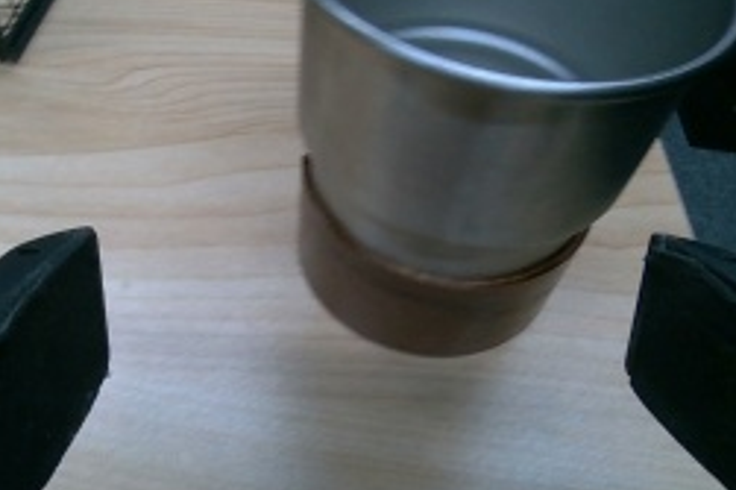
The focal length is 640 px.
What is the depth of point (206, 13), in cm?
23.7
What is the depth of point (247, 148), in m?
0.196
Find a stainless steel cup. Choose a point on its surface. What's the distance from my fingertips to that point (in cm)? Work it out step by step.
Where the fingertips would meet: pixel (363, 277), depth ≈ 11.2 cm
Stainless steel cup: pixel (523, 13), depth ≈ 14.6 cm
Forward = object depth - fingertip depth = 14.6 - 11.2 = 3.4 cm
Right of the fingertips ≈ 4.0 cm
Down from the fingertips ≈ -5.9 cm
Distance = sqrt(forward^2 + right^2 + down^2) = sqrt(3.4^2 + 4.0^2 + (-5.9)^2) = 7.9 cm
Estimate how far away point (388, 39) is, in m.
0.091
